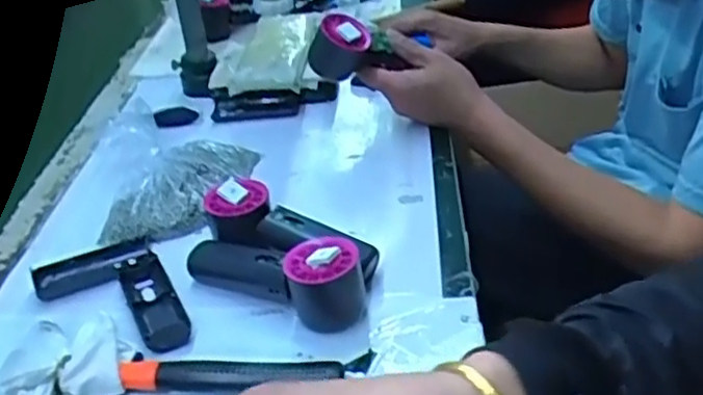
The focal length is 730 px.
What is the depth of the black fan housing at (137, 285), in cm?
60.4
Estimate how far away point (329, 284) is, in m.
0.538
